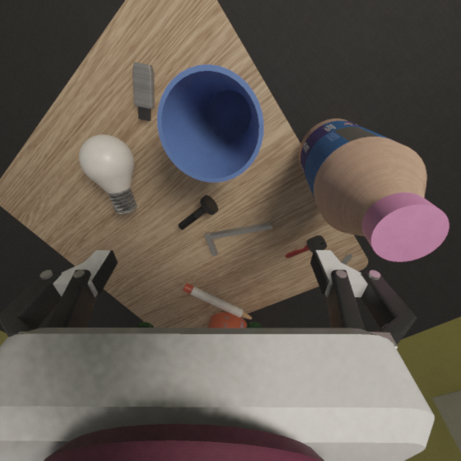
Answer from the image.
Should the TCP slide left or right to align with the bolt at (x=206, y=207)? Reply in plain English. Relative to my fingers, the bolt at (x=206, y=207) is on my left.
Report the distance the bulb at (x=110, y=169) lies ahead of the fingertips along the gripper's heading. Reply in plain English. The forward distance from the fingertips along the approach axis to the bulb at (x=110, y=169) is 13 centimeters.
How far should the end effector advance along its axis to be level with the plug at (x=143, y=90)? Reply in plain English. The gripper's remaining advance to be level with the plug at (x=143, y=90) is 16 centimeters.
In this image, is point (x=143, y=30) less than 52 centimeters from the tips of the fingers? yes
